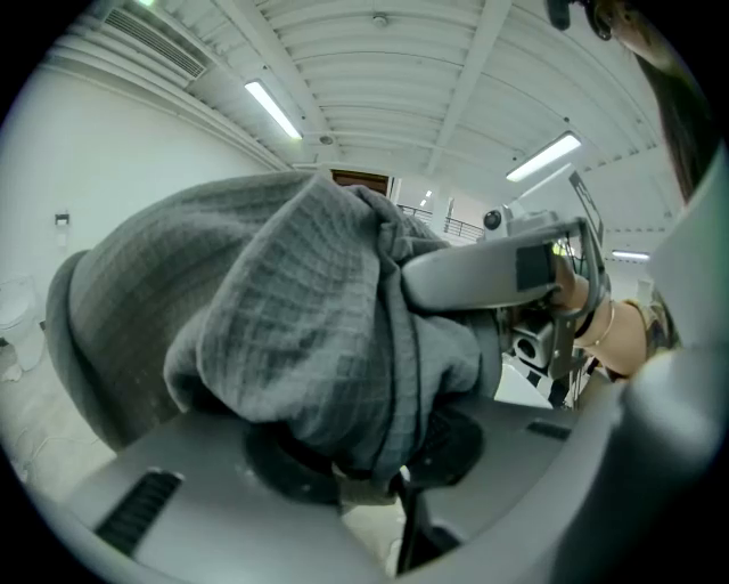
### How far away from the viewer does pixel [481, 178] sit? Reply in plain English.
Close to 2.31 meters.

### How far away from the viewer does pixel [404, 169] sit? Reply in plain English.
Close to 2.62 meters.

### How far away from the viewer does pixel [327, 134] sit? Reply in plain English.
Close to 1.87 meters.

